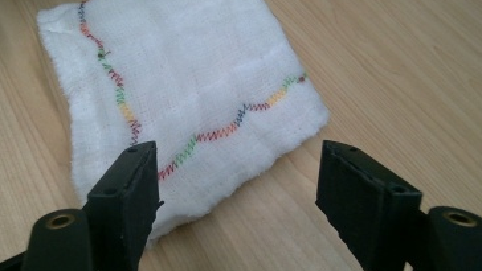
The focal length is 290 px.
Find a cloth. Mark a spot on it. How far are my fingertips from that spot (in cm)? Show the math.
Where the fingertips would meet: pixel (236, 156), depth ≈ 11.2 cm
Cloth: pixel (182, 76), depth ≈ 15.1 cm
Forward = object depth - fingertip depth = 15.1 - 11.2 = 3.9 cm
Right of the fingertips ≈ -2.6 cm
Down from the fingertips ≈ -4.0 cm
Total distance = √(forward² + right² + down²) = √(3.9² + (-2.6)² + (-4.0)²) = 6.2 cm
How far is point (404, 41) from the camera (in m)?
0.24
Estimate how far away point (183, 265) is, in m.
0.13
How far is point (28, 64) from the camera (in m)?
0.17
